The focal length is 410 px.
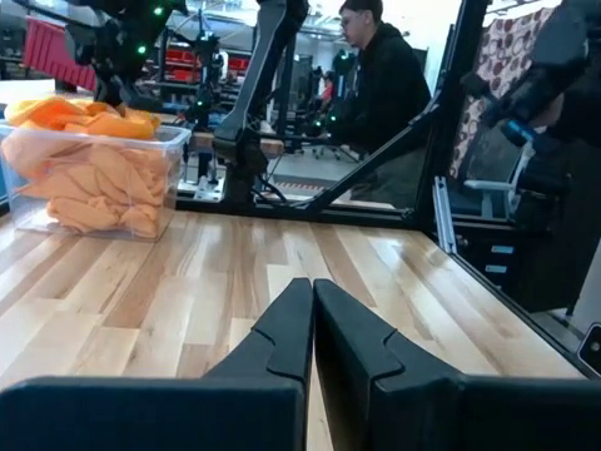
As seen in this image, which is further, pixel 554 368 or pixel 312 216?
pixel 312 216

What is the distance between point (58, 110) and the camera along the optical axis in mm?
533

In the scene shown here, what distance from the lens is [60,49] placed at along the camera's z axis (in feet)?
5.931

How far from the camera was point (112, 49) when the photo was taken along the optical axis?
536mm

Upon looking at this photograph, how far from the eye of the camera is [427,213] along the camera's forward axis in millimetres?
806

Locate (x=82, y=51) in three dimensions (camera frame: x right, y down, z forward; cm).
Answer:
(-28.4, -22.5, 50.9)

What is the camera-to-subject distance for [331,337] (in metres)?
0.080

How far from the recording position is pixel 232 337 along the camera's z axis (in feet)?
1.316

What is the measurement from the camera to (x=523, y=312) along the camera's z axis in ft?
1.775

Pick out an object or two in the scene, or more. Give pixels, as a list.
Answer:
- person (382, 75)

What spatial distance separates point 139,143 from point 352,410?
49.5 cm

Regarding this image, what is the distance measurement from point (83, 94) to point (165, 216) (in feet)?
5.614

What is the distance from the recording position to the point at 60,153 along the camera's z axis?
0.514 m

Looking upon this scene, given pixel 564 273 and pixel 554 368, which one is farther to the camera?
pixel 564 273

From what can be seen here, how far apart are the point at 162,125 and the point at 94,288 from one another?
0.291 meters

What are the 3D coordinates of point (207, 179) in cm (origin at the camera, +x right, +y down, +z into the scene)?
(-20.1, -9.8, 86.2)

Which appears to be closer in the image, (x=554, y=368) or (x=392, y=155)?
(x=554, y=368)
